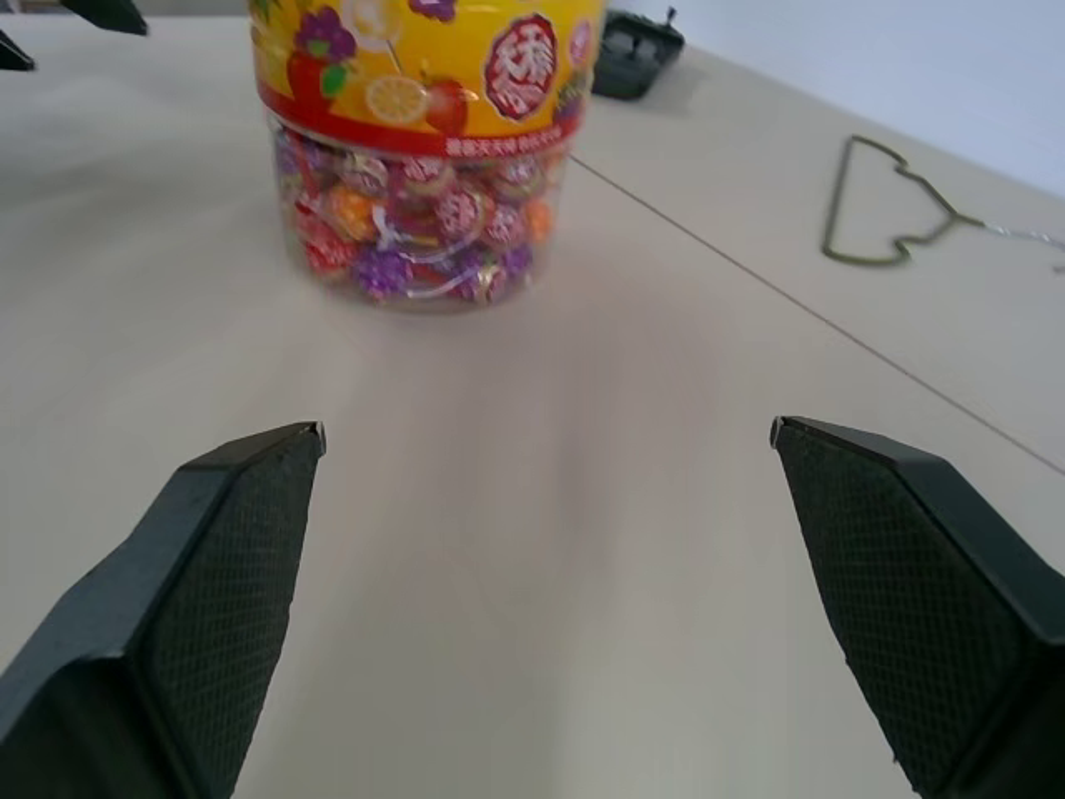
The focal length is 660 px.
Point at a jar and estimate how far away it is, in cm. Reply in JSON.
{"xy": [423, 150], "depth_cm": 22.9}
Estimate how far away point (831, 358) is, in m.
0.29
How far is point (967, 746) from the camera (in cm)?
6.1
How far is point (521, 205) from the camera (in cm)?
25.8
